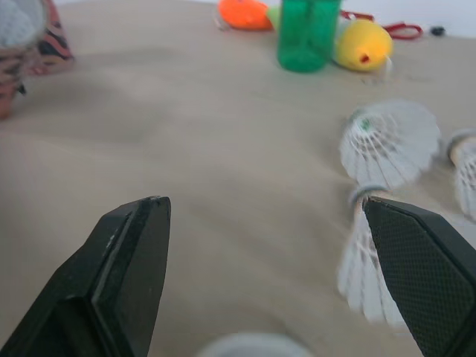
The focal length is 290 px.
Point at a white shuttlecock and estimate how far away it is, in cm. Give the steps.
Position in the image: (390, 139)
Edge pixels: (343, 137), (438, 149)
Apparent size = √((438 − 343)² + (149 − 137)²) = 96 px
Actual size ≈ 6.6 cm
Depth = focal length × actual size / apparent size = 290 × 6.6 / 96 = 19.9 cm
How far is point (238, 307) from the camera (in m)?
0.13
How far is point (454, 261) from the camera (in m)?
0.06
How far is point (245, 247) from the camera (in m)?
0.16
